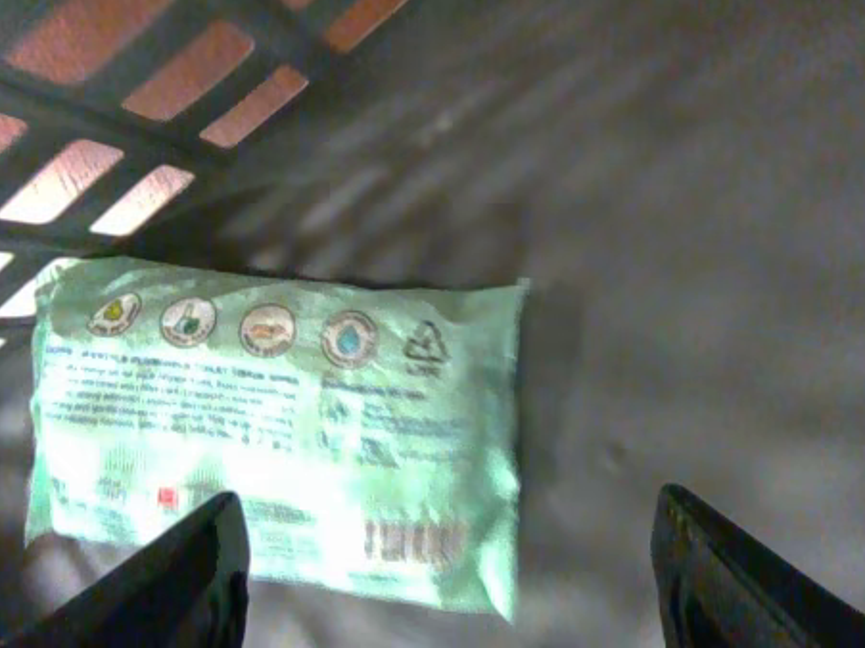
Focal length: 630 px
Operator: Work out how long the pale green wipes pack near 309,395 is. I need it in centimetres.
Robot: Around 11 centimetres, longest side.
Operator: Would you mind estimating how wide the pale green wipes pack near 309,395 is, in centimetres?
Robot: Probably around 7 centimetres.
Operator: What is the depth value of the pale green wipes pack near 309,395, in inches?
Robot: Approximately 5 inches.
